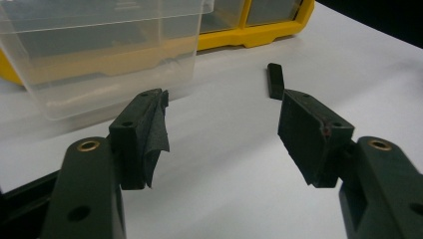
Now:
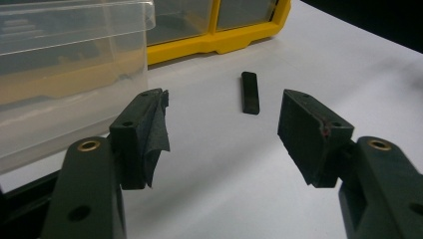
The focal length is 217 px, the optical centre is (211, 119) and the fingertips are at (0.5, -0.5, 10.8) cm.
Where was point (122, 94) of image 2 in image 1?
[167, 75]
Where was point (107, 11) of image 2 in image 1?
out of view
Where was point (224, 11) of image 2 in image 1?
[254, 8]
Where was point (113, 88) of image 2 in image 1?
[159, 70]
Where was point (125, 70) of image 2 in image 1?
[171, 54]
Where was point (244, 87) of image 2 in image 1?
[270, 76]
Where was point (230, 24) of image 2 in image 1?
[258, 21]
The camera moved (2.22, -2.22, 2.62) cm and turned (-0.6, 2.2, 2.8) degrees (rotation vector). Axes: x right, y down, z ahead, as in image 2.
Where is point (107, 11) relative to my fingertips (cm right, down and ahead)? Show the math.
In image 1: out of view, so can't triangulate
Depth by eye ≈ 10.2 cm
Right of the camera ≈ -5.0 cm
Down from the camera ≈ -5.2 cm
From the fingertips = (right, down, depth) - fingertips = (-5.0, -5.2, 10.2) - (0.5, -0.5, 10.8) = (-5.5, -4.7, -0.6) cm
Between the fingers? no
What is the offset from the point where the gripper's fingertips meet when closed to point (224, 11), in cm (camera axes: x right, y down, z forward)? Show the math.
In image 1: (254, 8)
Lens distortion: small
With the camera's turn undone = (254, 8) rotated by (0.6, -2.2, -2.8) degrees = (240, 4)
Parallax in x = 240 - 224 = 16 px
Pixels from centre = 240 - 211 = 29 px
Depth = (focal length * move right - pixels from centre * move ahead) / parallax = (217 * 2.22 - 29 * 2.62) / 16 = (481.74 - 75.98) / 16 = 405.76 / 16 = 25.4 cm
Right of the camera ≈ 1.6 cm
Down from the camera ≈ -12.8 cm
From the fingertips = (right, down, depth) - fingertips = (1.6, -12.8, 25.4) - (0.5, -0.5, 10.8) = (1.1, -12.3, 14.6) cm
Between the fingers? no
